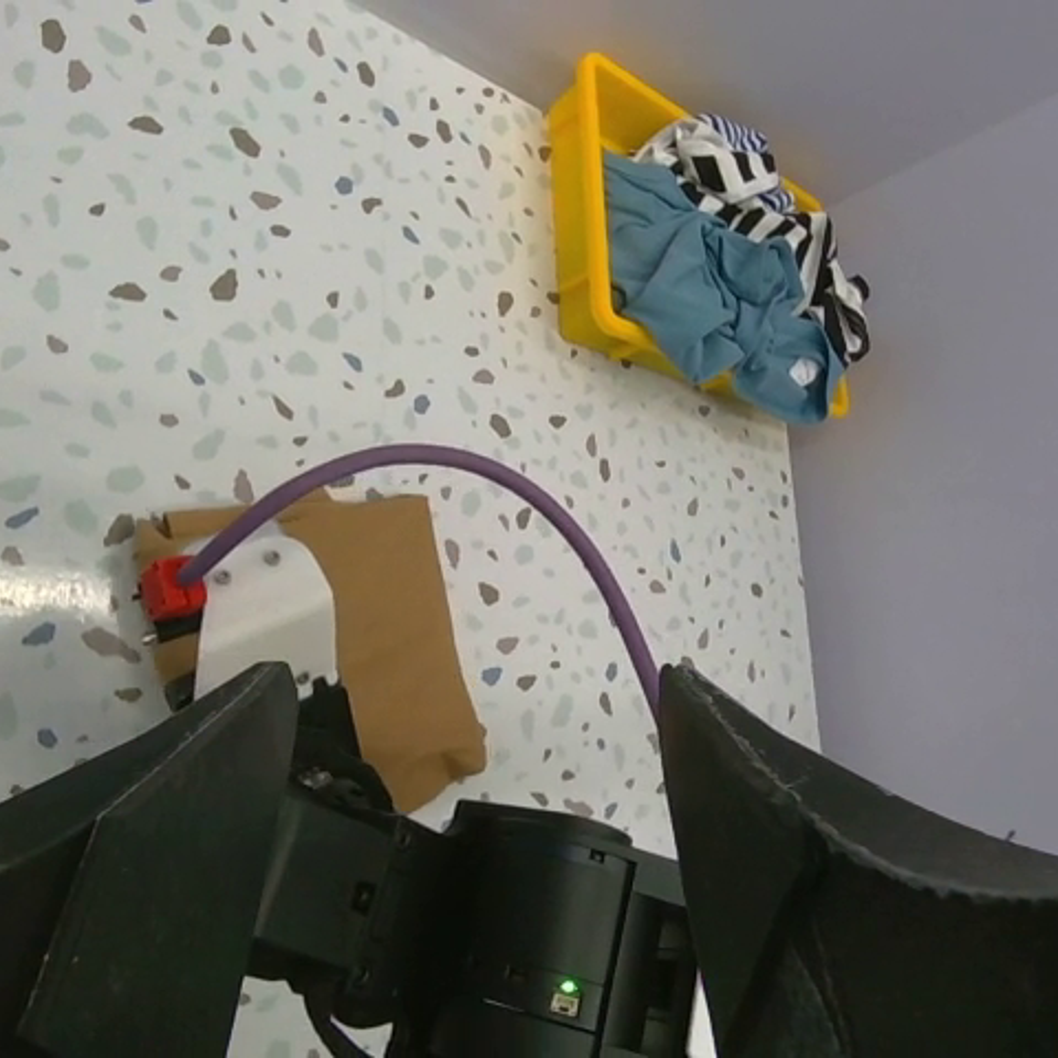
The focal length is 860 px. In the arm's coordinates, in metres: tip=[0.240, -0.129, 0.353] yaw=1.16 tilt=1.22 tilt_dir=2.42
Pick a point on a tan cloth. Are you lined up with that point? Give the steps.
Tan cloth: at (378, 549)
Where the gripper would land if lowered straight down: (23, 732)
Gap right in the image: about 0.184 m
Gap up in the image: about 0.117 m
Image right, in the arm's axes = (cos(yaw), sin(yaw)) = (cos(1.16), sin(1.16)) = (0.399, 0.917)
Image up, in the arm's axes = (-sin(yaw), cos(yaw)) = (-0.917, 0.399)
Move = gap right * image right + gap up * image up = 0.184 * (0.399, 0.917) + 0.117 * (-0.917, 0.399) = (-0.034, 0.215) m
Goal = tip + move = (0.240, -0.129) + (-0.034, 0.215) = (0.206, 0.086) m
Distance to move = sqrt((-0.034)^2 + 0.215^2) = 0.218 m
Lined up (within 0.02 m)? 0.218 >= 0.02, so no
